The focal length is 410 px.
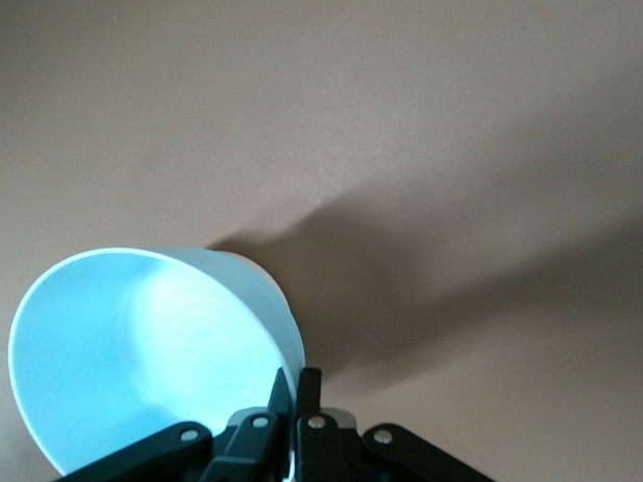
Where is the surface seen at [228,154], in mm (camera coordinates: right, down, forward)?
(-62, -58, 270)

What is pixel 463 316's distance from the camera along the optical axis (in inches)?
9.27

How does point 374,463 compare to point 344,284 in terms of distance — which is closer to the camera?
point 374,463

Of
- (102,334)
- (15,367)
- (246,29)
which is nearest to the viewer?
(15,367)

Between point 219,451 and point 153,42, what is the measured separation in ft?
0.87

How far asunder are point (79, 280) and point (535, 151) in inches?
8.71

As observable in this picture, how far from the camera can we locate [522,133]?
20.6cm

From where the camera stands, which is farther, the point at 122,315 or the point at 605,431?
the point at 605,431

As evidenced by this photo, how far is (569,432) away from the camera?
0.23 m

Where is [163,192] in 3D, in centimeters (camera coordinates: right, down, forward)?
(-11.5, -3.5, 29.5)

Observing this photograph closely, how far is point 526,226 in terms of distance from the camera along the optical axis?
0.21 m

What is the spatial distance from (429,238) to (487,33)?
11.0 cm

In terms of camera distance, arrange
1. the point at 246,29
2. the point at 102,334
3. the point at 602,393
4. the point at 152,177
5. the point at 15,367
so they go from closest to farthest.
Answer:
the point at 15,367 → the point at 102,334 → the point at 602,393 → the point at 246,29 → the point at 152,177

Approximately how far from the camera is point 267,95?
25.2 cm

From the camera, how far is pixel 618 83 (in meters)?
0.19

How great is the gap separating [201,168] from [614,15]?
243 mm

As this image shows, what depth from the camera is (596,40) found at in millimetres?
187

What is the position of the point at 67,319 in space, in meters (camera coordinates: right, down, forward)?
(-0.107, 0.033, 0.171)

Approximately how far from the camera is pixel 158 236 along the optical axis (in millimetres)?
306

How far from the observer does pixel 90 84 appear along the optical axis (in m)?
0.30

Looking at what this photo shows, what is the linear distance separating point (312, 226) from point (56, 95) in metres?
0.23

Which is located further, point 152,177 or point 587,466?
point 152,177

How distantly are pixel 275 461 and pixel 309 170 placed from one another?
176 mm
